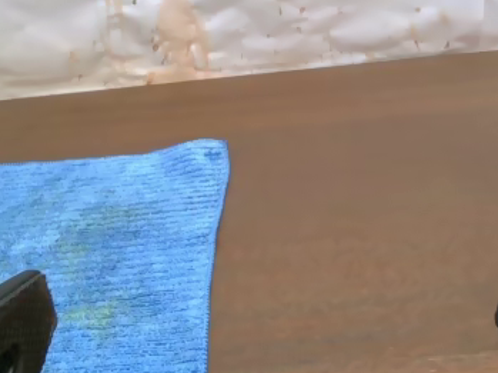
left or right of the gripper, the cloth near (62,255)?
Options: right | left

left

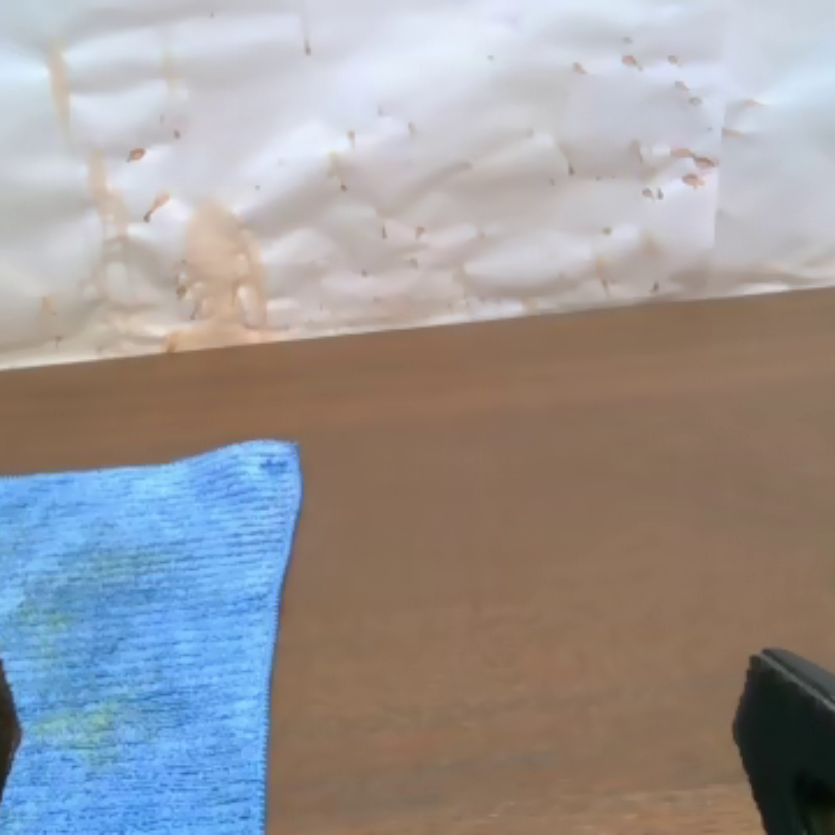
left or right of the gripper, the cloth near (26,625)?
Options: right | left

left

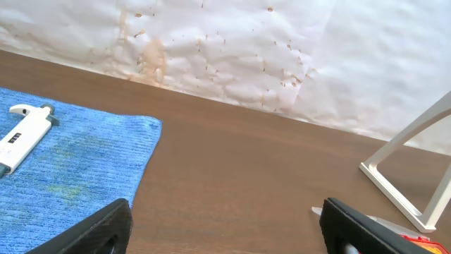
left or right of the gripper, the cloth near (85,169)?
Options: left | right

left

